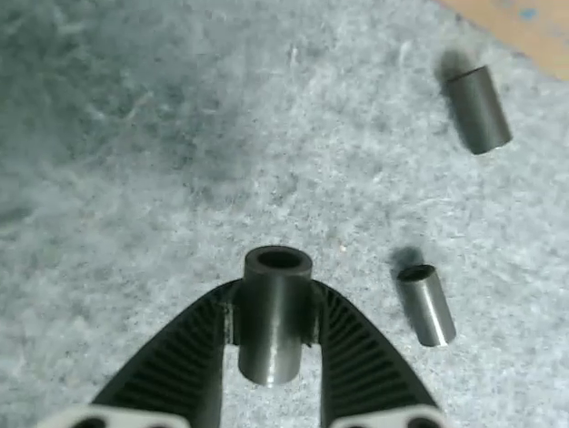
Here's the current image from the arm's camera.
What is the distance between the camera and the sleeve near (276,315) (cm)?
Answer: 11.3cm
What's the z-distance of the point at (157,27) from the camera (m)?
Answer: 0.168m
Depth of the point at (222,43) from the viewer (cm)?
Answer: 17.1cm
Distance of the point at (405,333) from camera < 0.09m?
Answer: no
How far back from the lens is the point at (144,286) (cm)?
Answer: 17.9cm
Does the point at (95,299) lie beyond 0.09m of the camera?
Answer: yes
